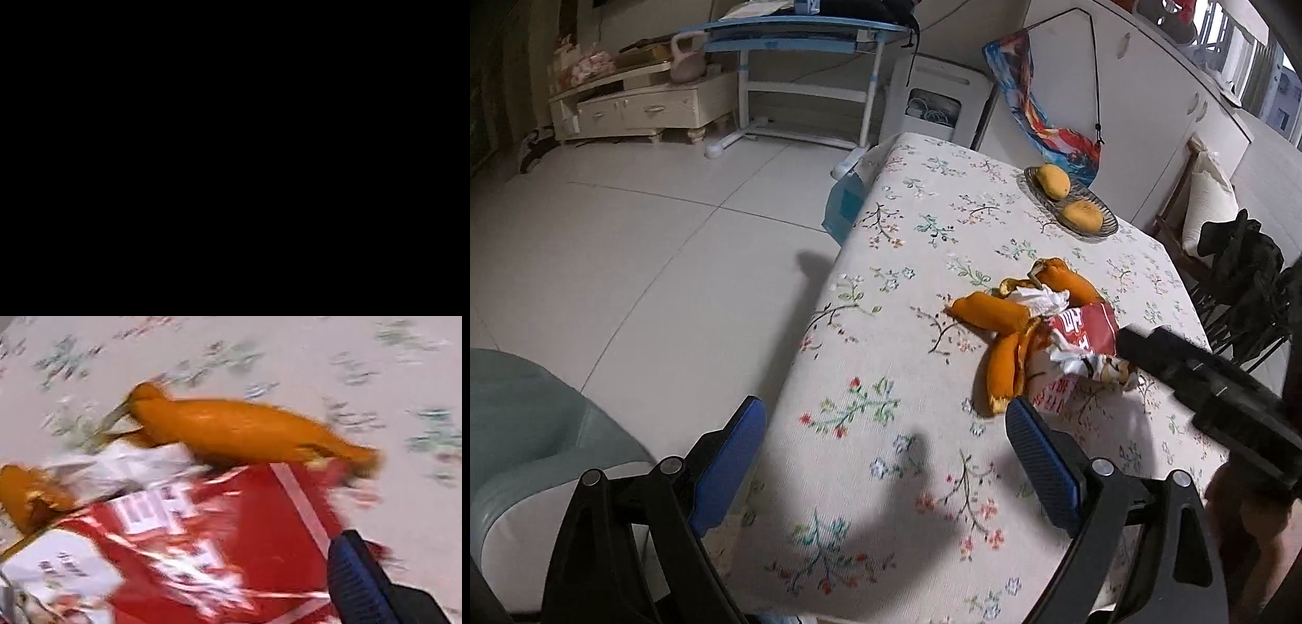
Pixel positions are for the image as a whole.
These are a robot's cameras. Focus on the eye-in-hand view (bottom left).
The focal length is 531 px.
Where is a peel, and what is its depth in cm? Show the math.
Pixel: (231, 427)
Opposite edges: (126, 412), (380, 460)
Size in the image = √((380 - 126)² + (460 - 412)²) = 258 px
Real size ≈ 9.8 cm
Depth = focal length · real size / size in the image = 531 · 9.8 / 258 = 20.2 cm
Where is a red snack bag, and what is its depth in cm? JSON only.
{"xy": [186, 569], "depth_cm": 15.2}
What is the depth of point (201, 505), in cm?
16.8
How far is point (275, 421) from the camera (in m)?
0.185
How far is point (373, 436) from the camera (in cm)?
20.7
